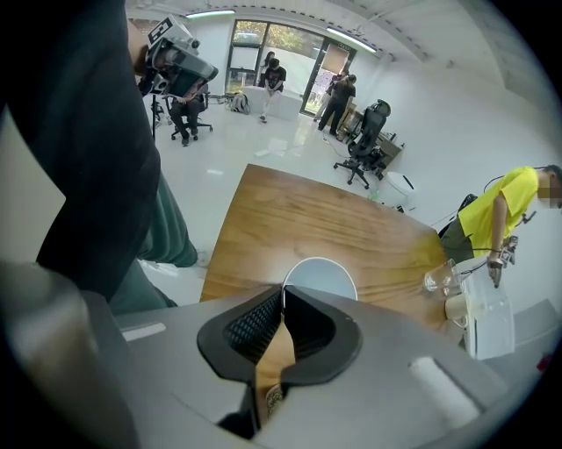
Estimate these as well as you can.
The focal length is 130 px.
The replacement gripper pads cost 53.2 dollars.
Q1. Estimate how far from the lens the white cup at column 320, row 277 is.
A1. 12.4 cm, roughly.

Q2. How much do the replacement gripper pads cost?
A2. The replacement gripper pads cost 53.2 dollars.

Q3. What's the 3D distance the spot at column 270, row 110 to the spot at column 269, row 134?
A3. Just about 119.2 cm.

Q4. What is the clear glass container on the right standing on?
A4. The clear glass container is on the wooden table.

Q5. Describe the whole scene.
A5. A wide-angle view looks past a dark gripper toward a wooden table with a few containers on it. Several people are around a bright room with white walls, a shiny pale floor and office chairs. Large windows and a glass door are at the back.

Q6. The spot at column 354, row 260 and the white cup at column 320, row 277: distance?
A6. About 16.7 cm apart.

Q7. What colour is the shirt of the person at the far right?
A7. Bright yellow.

